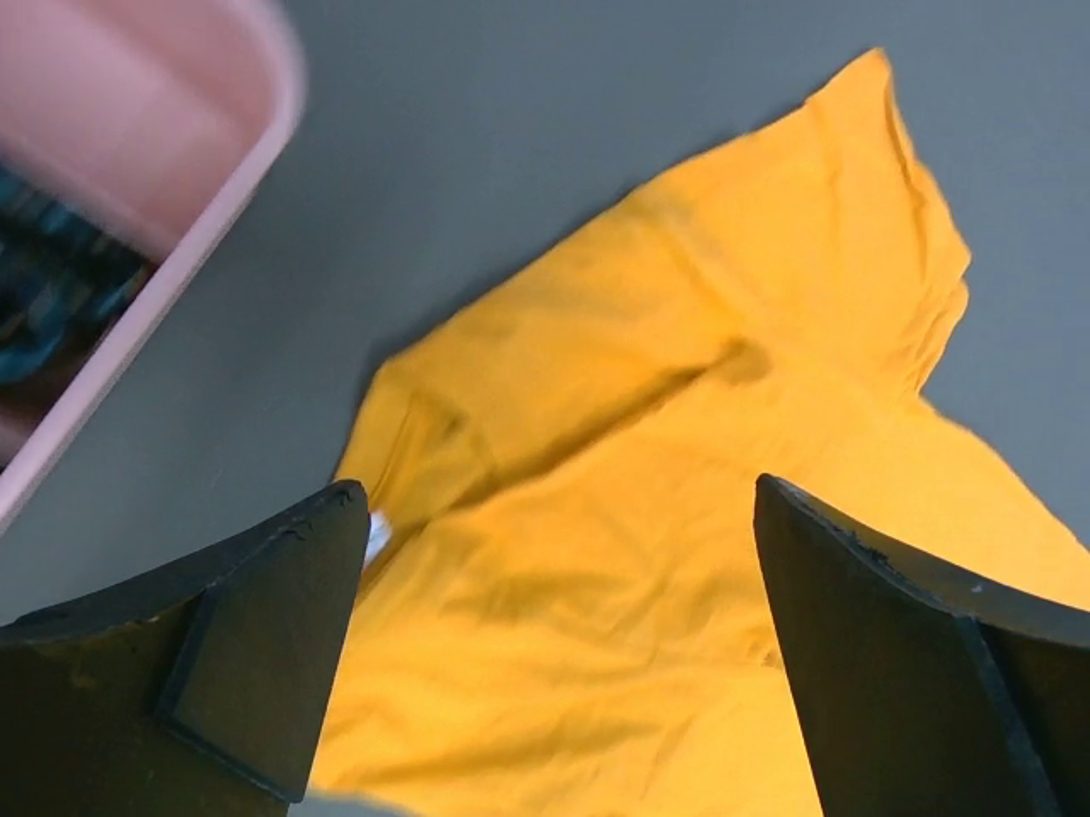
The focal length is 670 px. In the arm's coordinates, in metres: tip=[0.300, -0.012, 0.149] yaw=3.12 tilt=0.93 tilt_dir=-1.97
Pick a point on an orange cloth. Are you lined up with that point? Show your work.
Orange cloth: at (682, 428)
Where the gripper would land, going straight down: (420, 449)
Offset right in the picture ≈ 0.123 m
Offset up in the picture ≈ 0.005 m
Picture right, in the arm's axes = (cos(yaw), sin(yaw)) = (cos(3.12), sin(3.12)) = (-1.000, 0.022)
Picture up, in the arm's axes = (-sin(yaw), cos(yaw)) = (-0.022, -1.000)
Move = offset right × picture right + offset up × picture up = 0.123 × (-1.000, 0.022) + 0.005 × (-0.022, -1.000) = (-0.123, -0.002) m
Target = tip + move = (0.300, -0.012) + (-0.123, -0.002) = (0.177, -0.014) m
Distance to move = √((-0.123)² + (-0.002)²) = 0.123 m
Lined up (within 0.02 m)? 0.123 ≥ 0.02, so no
